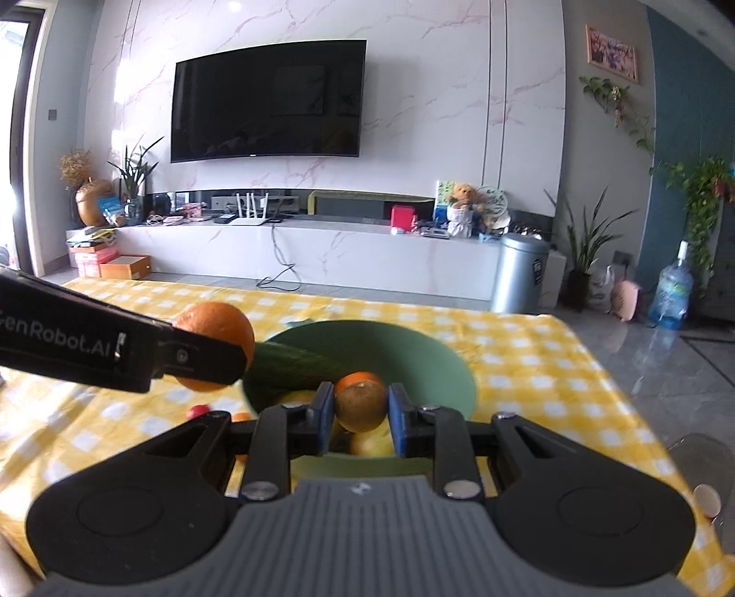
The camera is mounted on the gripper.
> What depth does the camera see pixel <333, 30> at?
4.8 feet
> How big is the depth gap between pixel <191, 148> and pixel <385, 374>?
4.5 feet
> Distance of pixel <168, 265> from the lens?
6.1 feet
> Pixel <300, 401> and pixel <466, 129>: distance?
6.1 feet
